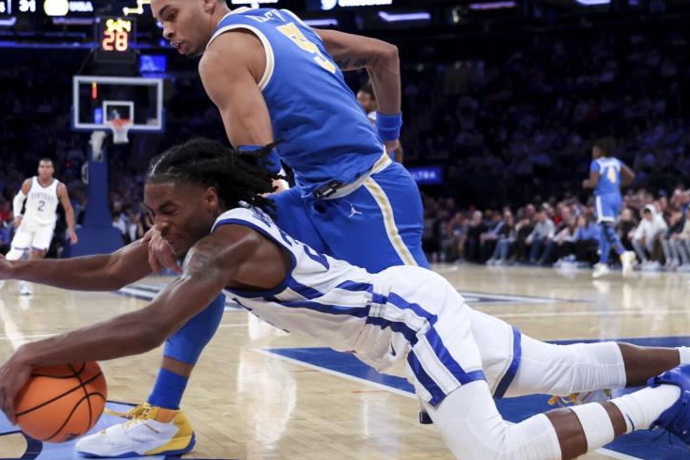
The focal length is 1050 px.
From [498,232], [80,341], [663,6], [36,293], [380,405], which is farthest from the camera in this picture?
[663,6]

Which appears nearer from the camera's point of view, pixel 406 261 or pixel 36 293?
pixel 406 261

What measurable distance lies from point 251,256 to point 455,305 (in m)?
0.74

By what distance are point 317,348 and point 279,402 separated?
2.19 m

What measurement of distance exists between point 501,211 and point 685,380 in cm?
2405

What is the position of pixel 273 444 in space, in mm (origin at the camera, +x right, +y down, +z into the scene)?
(-283, 845, 4145)

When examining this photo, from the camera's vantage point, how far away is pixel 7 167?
102ft

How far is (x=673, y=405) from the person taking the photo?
11.5 ft

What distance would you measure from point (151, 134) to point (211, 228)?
31809 mm

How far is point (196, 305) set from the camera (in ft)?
10.1

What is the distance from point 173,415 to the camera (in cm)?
394

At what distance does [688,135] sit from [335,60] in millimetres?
22173

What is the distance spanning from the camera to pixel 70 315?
1017cm

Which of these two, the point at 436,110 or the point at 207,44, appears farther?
the point at 436,110

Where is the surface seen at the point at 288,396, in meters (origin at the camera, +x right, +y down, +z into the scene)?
(-0.29, 0.84, 5.28)

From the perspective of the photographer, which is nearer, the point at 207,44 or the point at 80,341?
the point at 80,341

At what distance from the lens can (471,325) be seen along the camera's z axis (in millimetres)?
3644

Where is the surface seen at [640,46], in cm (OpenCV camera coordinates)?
(848, -526, 2990)

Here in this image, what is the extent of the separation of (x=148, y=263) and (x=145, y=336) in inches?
32.9

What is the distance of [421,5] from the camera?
108 feet

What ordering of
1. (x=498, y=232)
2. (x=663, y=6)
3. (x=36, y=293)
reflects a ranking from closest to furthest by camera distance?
(x=36, y=293), (x=498, y=232), (x=663, y=6)

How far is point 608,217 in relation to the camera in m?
16.3

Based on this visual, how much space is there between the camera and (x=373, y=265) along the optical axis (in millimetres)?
3882
